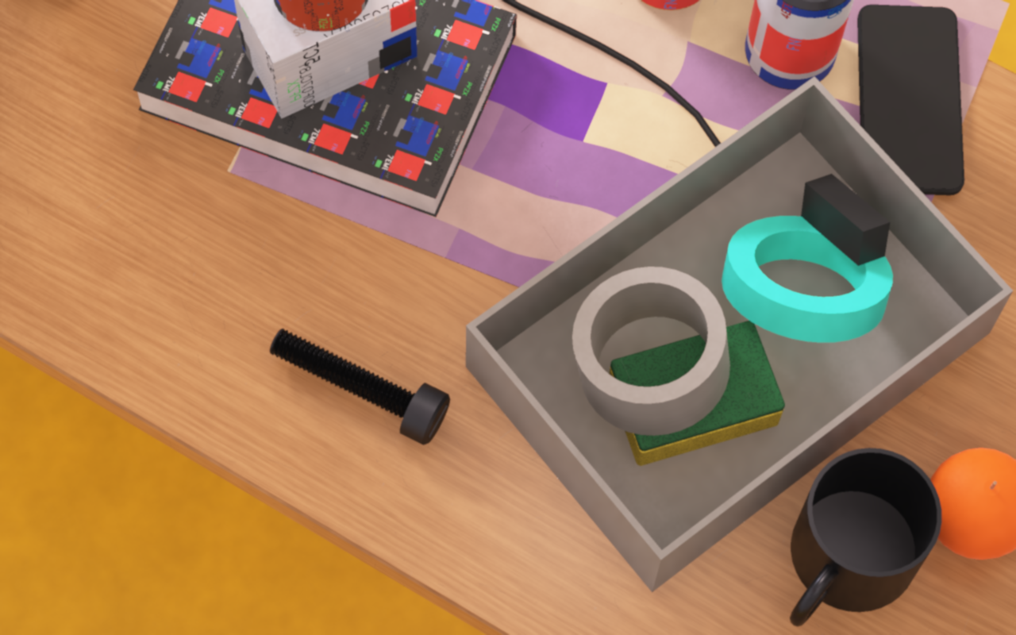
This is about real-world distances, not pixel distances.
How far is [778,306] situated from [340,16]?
0.345m

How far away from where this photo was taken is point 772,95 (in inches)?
67.16

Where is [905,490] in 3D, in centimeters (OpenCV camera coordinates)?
(25.8, 11.3, 155.2)

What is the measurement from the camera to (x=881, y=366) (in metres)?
1.625

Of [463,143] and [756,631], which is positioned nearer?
[756,631]

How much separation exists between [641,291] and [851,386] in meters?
0.166

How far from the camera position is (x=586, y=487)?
1543 mm

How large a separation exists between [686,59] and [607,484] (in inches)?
12.92

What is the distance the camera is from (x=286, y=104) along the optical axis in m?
1.641

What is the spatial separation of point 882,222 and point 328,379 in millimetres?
385

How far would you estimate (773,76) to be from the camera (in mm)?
1692

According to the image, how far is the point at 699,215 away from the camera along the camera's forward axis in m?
1.666

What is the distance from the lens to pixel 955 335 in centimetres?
155.8

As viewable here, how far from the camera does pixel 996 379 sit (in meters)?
1.627

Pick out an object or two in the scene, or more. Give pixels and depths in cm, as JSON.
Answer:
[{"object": "bolt", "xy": [368, 386], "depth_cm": 159.0}]

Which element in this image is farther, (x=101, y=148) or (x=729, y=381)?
(x=101, y=148)

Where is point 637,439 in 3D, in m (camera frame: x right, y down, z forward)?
(0.085, 0.080, 1.564)
